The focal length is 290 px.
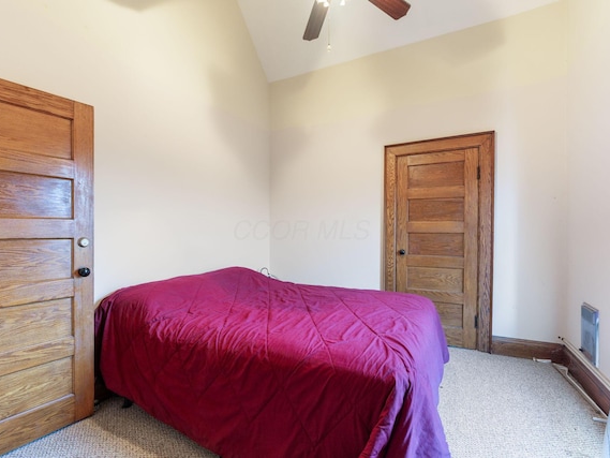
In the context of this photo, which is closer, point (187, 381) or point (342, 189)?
point (187, 381)

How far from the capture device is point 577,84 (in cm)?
235

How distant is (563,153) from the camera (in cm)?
256

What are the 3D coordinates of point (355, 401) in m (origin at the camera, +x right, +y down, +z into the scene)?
(0.19, 0.64, 1.08)

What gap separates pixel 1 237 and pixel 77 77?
117cm

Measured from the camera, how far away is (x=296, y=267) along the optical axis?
370 centimetres

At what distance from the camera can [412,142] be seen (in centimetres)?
308

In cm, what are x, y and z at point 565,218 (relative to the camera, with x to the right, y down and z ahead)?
(226, -9, 255)

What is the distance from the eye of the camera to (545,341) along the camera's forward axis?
2609 mm

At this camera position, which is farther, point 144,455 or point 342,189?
point 342,189

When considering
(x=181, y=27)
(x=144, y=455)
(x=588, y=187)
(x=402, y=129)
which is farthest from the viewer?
(x=402, y=129)

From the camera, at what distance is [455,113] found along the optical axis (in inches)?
114

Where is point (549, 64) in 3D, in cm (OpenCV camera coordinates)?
(215, -144, 259)

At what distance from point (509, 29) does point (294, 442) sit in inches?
143

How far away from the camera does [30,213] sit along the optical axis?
5.11 feet

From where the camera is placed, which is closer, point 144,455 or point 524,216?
point 144,455

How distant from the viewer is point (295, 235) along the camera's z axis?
3.70 meters

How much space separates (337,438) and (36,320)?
1691 millimetres

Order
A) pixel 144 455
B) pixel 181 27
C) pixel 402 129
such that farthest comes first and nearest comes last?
pixel 402 129
pixel 181 27
pixel 144 455

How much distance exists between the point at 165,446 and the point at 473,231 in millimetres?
2922

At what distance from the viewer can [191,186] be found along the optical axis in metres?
2.75

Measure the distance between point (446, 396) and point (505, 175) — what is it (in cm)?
200

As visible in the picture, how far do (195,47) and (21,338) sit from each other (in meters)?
2.68
